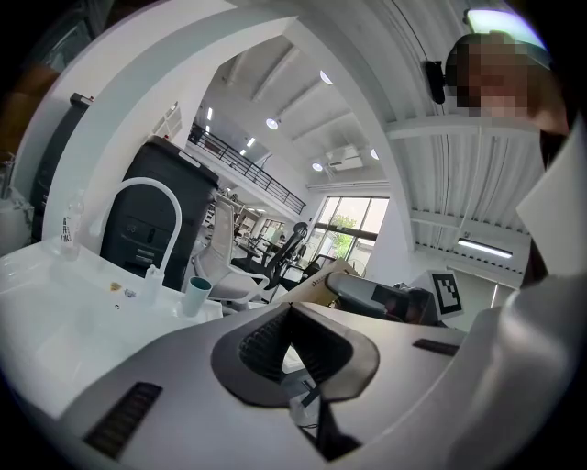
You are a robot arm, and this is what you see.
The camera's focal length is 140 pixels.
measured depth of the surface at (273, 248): 15.2 ft
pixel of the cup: (194, 295)
